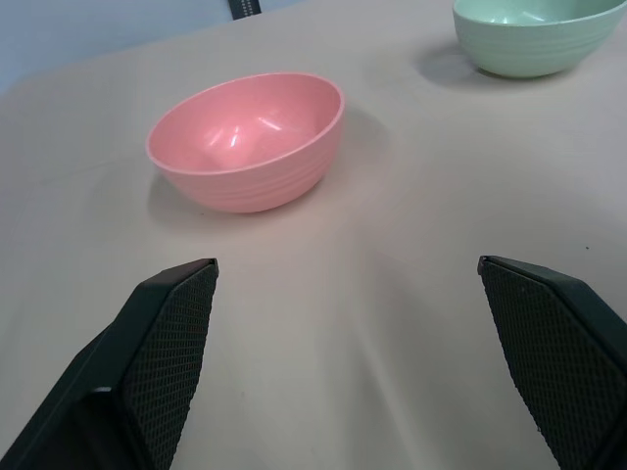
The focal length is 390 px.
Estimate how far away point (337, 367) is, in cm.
17.3
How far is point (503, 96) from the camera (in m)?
0.315
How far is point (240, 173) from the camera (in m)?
0.221
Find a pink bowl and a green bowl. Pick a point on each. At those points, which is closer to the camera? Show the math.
Pink bowl: pixel (251, 142), depth ~ 31.7 cm
Green bowl: pixel (571, 34), depth ~ 28.7 cm
Comparison: 28.7 < 31.7
Answer: green bowl
